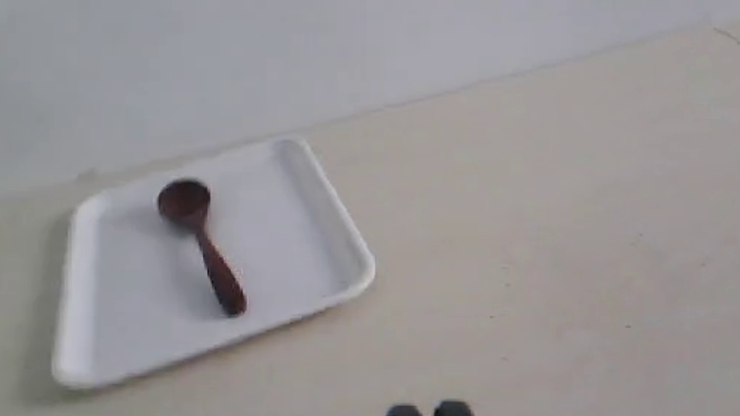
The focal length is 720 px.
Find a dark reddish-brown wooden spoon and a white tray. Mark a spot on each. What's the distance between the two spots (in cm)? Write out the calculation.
Dark reddish-brown wooden spoon: pixel (184, 200), depth ≈ 57.5 cm
White tray: pixel (139, 310), depth ≈ 47.2 cm
Offset in the image plane ≈ 8.1 cm
Depth offset = 57.5 - 47.2 = 10.3 cm
Distance = √(offset in the image plane² + depth offset²) = √(8.1² + 10.3²) = 13.1 cm
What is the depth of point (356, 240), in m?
0.483
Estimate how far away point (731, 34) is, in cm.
66.2
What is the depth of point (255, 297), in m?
0.464
